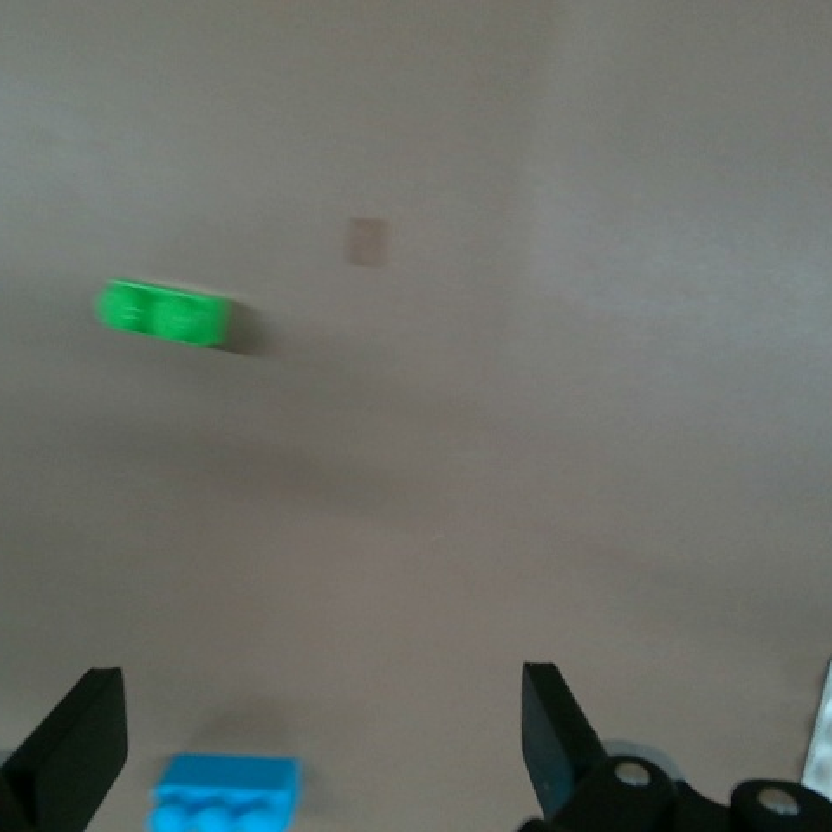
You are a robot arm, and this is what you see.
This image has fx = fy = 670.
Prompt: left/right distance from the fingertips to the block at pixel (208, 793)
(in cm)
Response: 10.3 centimeters left

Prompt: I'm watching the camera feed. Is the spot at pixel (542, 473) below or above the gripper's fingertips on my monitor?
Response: above

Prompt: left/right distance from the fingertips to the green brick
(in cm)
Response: 12.1 centimeters left

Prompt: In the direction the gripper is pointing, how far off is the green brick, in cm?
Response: 25.2 centimeters

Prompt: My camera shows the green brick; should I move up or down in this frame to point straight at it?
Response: up

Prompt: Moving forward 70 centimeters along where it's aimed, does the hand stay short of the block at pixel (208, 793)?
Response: no

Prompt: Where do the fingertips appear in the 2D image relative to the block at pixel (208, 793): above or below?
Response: above

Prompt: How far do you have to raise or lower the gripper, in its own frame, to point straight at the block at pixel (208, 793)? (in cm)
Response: 22.3 centimeters down

